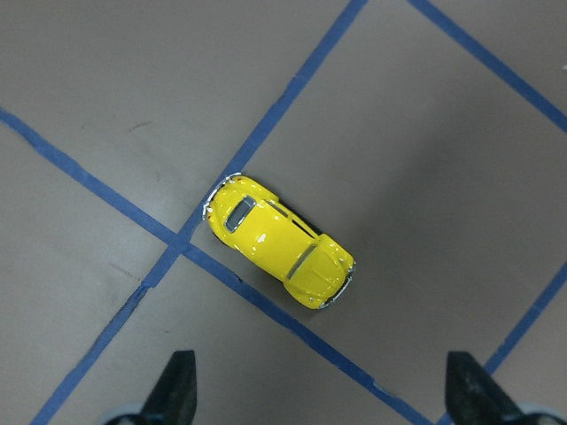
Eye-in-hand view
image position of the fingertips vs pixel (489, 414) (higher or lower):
Higher
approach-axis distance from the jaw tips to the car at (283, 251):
0.09 m
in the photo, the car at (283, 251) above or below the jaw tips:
Above
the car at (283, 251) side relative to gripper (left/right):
Left
